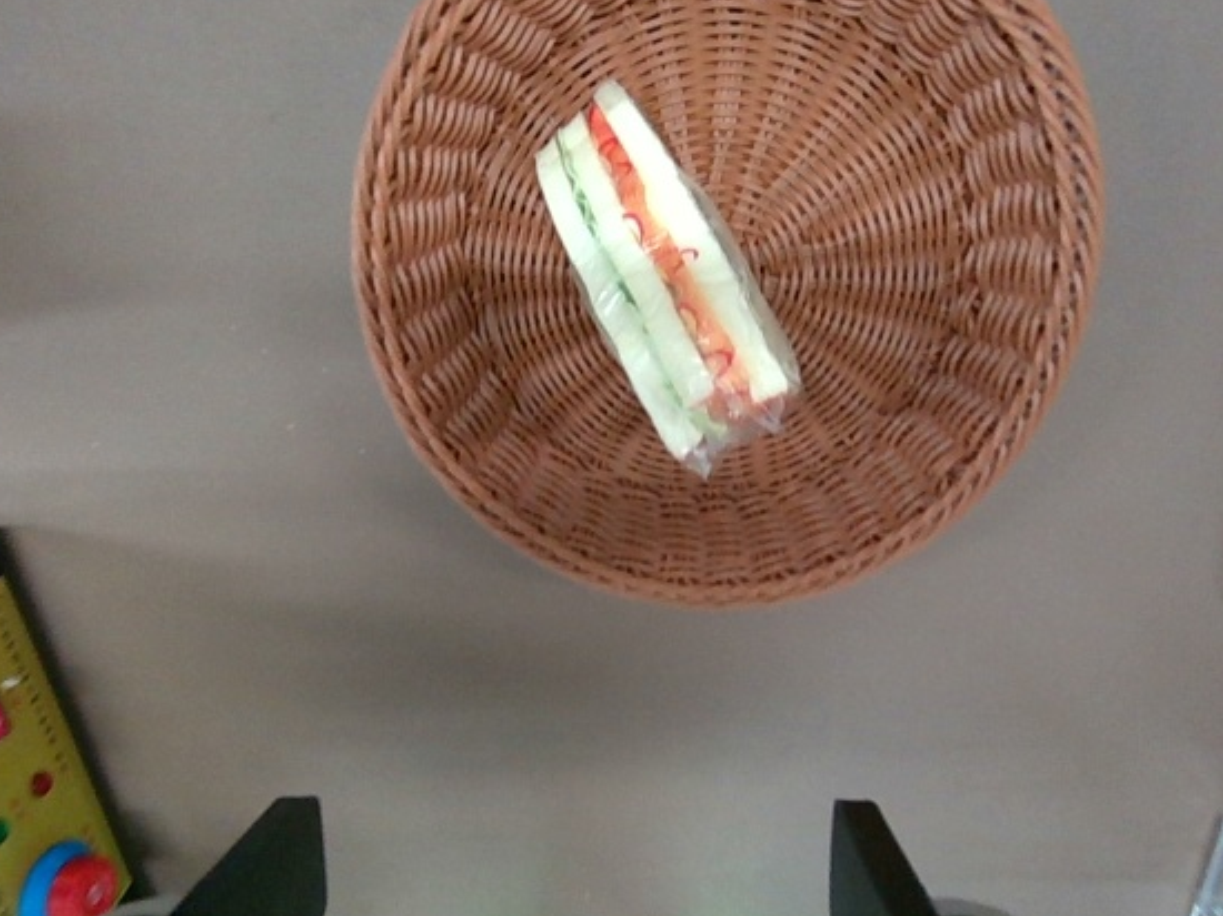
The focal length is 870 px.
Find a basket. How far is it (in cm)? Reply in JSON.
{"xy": [892, 145], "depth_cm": 35.3}
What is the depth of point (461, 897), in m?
0.574
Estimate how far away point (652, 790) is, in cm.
52.8
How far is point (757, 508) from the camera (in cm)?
42.5
